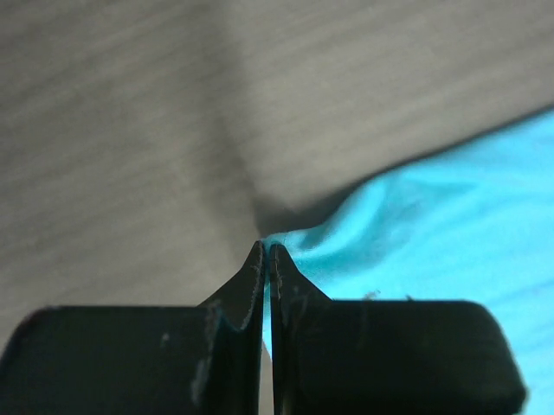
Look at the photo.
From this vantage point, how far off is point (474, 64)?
14.9 cm
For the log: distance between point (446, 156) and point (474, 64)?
4.2 cm
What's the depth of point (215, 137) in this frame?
15.1 cm
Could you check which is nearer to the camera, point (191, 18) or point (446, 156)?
point (191, 18)
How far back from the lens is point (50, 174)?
14.9 cm
